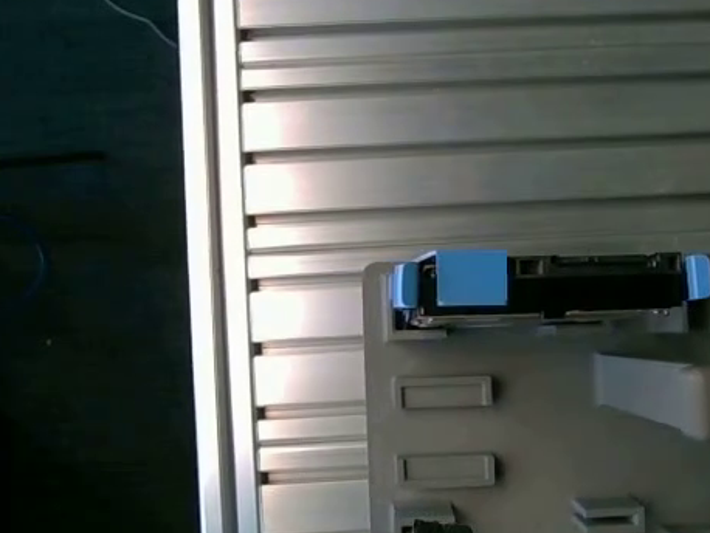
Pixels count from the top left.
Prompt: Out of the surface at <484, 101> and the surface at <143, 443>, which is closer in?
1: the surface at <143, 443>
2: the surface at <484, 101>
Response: 2

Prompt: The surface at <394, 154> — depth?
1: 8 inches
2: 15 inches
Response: 2

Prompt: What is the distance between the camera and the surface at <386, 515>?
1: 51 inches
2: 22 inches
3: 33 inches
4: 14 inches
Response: 4

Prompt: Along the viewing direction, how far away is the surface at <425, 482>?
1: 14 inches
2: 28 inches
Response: 1

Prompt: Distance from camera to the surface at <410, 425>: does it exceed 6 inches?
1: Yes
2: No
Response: 1

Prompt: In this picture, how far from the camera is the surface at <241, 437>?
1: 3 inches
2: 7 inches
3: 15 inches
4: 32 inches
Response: 3

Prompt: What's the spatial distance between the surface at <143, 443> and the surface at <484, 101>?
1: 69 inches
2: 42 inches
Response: 2

